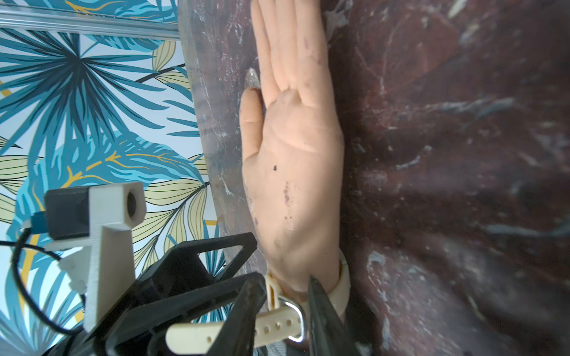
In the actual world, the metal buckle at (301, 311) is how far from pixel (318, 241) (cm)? 3.3
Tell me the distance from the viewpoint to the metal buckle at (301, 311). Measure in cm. 9.7
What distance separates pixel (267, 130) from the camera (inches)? 4.6
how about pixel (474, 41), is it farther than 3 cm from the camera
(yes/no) yes
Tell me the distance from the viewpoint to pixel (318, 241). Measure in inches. 3.8
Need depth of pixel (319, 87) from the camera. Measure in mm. 88
